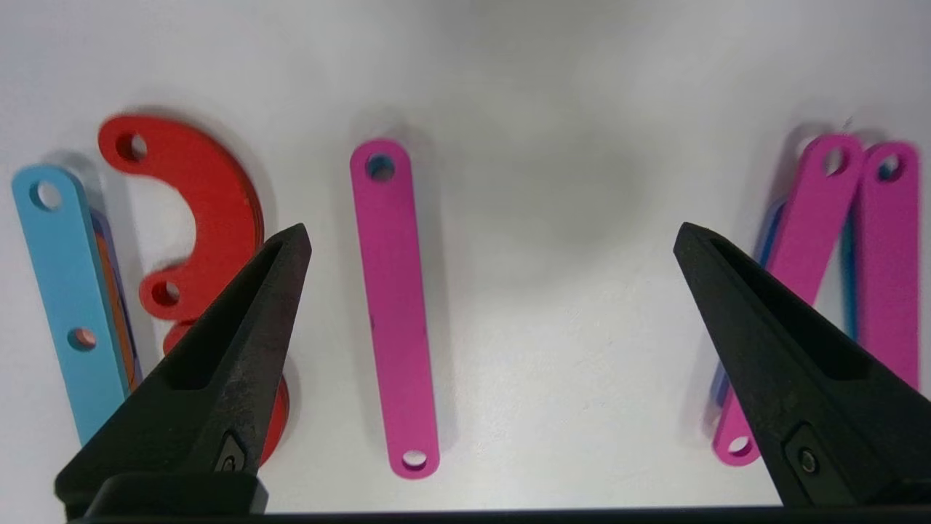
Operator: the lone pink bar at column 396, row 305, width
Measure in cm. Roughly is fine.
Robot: 2 cm
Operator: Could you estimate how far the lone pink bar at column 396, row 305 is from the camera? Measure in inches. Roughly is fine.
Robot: 6 in
